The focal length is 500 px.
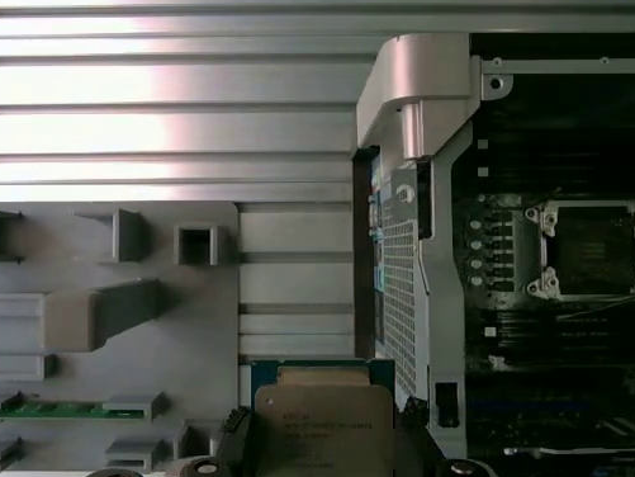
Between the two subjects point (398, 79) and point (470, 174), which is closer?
point (398, 79)

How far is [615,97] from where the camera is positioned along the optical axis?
0.297 metres

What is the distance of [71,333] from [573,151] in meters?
0.362

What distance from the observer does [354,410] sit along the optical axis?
0.154 m

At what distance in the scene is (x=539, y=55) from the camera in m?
0.232

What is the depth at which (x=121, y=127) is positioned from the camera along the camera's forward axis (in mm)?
392

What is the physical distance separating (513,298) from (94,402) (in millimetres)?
326

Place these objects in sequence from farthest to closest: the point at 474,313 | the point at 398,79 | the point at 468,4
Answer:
the point at 468,4 > the point at 474,313 > the point at 398,79

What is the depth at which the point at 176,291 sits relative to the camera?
1.259 ft

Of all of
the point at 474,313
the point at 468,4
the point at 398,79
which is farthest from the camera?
the point at 468,4

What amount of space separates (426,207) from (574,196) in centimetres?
19.7

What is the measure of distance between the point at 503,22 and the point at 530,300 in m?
0.221

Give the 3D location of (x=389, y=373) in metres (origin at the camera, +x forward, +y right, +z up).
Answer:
(0.168, 0.024, -0.045)

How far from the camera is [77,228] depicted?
1.252 ft

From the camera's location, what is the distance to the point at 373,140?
321mm

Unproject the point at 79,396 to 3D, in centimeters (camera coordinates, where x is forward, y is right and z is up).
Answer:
(37.8, -18.4, -12.2)

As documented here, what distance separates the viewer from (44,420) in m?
0.376

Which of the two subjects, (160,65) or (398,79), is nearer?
(398,79)

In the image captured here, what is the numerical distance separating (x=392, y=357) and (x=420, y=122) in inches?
5.89

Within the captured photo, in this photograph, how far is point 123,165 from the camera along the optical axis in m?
0.391

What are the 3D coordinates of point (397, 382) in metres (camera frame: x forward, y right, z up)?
(0.295, 0.046, -0.084)

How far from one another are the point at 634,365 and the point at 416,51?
297 mm
